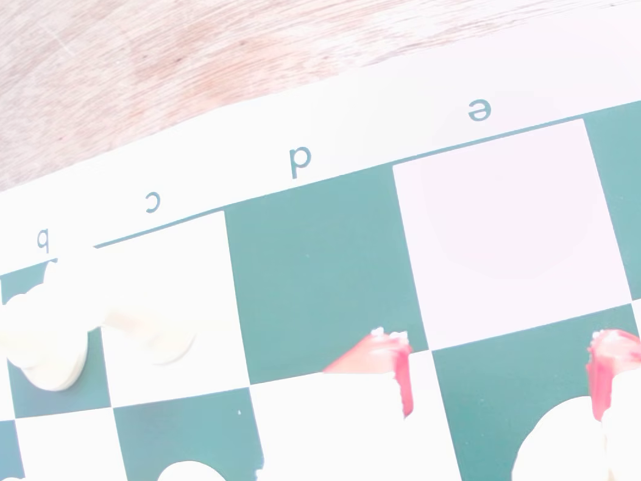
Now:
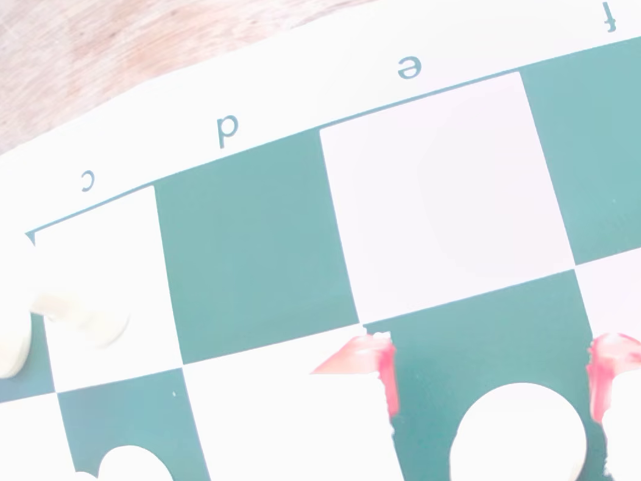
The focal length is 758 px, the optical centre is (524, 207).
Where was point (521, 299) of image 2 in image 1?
[581, 330]
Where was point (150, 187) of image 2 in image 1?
[220, 212]
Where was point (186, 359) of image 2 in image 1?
[253, 379]
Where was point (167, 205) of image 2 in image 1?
[237, 230]
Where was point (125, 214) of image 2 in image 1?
[193, 237]
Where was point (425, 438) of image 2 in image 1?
[489, 457]
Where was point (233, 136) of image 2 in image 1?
[306, 167]
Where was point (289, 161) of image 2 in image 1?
[361, 194]
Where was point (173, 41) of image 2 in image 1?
[243, 71]
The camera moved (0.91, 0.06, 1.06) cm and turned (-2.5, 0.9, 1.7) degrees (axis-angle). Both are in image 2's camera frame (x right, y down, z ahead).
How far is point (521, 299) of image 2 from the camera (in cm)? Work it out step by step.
Match in image 1: (581, 330)
Lens distortion: small
With the camera's turn undone = (581, 330) rotated by (2.5, -0.9, -1.7) degrees = (572, 295)
Parallax in x = 572 - 521 = 51 px
Pixels from centre = 572 - 524 = 48 px
Depth = (focal length · move right - pixels from centre · move ahead) / parallax = (758 · 0.91 - 48 · 1.06) / 51 = (689.78 - 50.88) / 51 = 638.9 / 51 = 12.5 cm
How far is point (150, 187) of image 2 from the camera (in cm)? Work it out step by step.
Match in image 1: (220, 212)
Lens distortion: too large to triangulate
Depth ≈ 13.4 cm
